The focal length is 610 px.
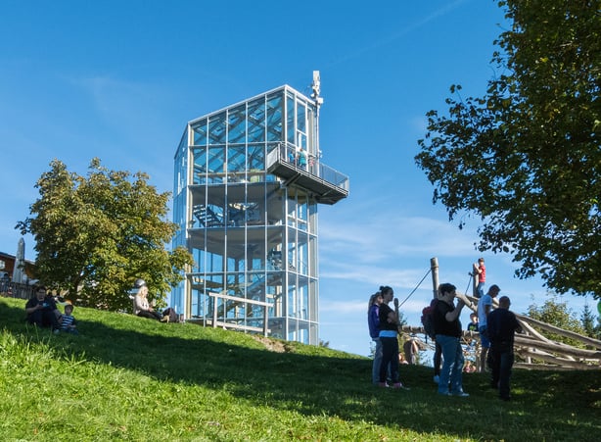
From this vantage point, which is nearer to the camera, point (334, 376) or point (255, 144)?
point (334, 376)

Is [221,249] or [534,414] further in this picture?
[221,249]

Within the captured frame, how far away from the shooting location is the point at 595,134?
1146 centimetres

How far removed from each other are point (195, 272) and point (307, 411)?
31538mm

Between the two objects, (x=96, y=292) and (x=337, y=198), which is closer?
(x=96, y=292)

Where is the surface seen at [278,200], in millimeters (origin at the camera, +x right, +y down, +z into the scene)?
(-1400, -1307, 39031)

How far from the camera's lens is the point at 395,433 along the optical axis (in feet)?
22.5

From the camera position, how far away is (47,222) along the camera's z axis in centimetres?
2889

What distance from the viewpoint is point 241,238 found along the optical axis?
39.0 m

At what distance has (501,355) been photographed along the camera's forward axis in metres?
10.7

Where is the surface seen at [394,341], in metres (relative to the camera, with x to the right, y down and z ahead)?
(1.68, 2.14, 10.90)

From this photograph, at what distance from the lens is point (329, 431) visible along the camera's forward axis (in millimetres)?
6707

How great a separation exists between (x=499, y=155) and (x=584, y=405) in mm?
5355

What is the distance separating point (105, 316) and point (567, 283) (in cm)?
1268

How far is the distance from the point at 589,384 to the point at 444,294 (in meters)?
4.06

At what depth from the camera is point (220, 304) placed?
35938 millimetres

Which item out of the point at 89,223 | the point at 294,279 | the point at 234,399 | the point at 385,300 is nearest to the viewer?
the point at 234,399

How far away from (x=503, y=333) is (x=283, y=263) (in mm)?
27141

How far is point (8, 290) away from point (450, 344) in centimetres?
2245

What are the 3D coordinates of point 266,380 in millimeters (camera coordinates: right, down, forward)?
(-552, 2607, 10031)

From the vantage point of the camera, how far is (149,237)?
31.5m

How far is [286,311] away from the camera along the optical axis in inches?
1435

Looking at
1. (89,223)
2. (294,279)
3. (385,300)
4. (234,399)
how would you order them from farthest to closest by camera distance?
1. (294,279)
2. (89,223)
3. (385,300)
4. (234,399)
